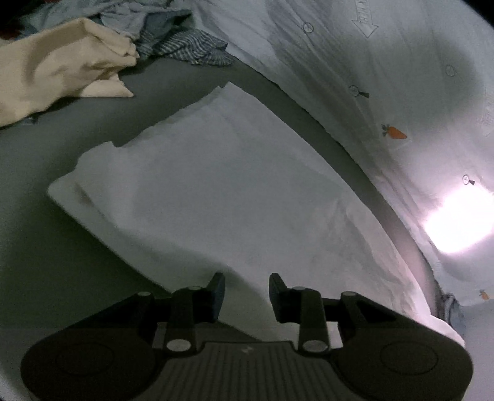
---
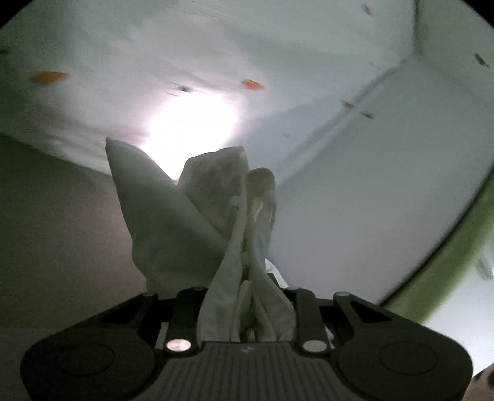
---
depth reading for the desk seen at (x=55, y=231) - 25.8cm
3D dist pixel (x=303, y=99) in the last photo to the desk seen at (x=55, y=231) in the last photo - 77.4cm
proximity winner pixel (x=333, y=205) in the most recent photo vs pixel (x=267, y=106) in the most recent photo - Pixel (x=267, y=106) in the most recent photo
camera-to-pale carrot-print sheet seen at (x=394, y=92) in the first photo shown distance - 38.4cm
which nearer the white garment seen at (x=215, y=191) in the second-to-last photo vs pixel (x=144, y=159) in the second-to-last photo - Pixel (x=144, y=159) in the second-to-last photo
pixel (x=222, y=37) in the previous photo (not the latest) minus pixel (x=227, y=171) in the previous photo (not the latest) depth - 19.1cm
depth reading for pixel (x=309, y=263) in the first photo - 26.4cm
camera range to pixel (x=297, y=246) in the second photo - 94.1cm
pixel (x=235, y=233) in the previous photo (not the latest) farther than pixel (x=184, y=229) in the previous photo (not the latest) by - 3.1cm
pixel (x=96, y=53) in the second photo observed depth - 24.5cm
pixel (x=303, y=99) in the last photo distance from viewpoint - 68.4cm
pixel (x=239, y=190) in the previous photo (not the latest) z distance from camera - 25.6cm
